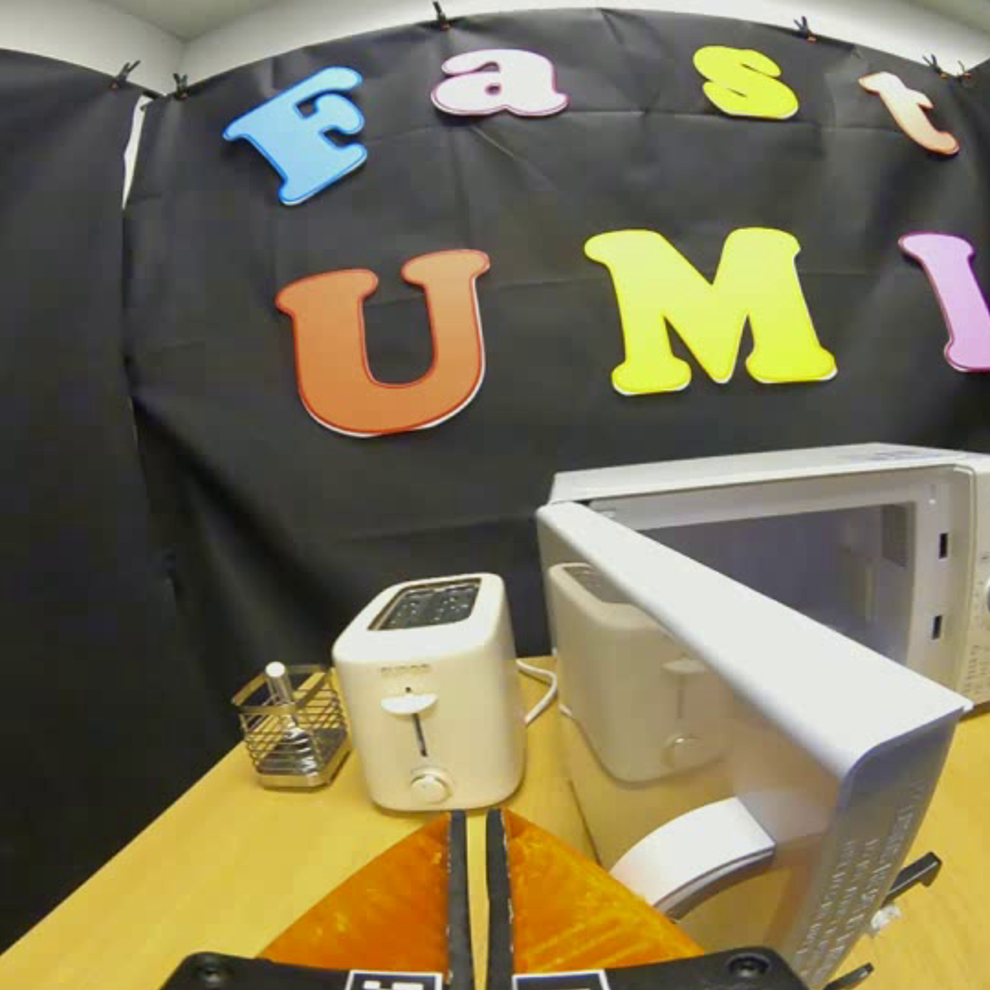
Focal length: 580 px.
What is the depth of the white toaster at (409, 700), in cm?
41.2
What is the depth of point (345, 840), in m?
0.38
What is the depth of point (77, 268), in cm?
59.1
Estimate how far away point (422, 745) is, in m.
0.39
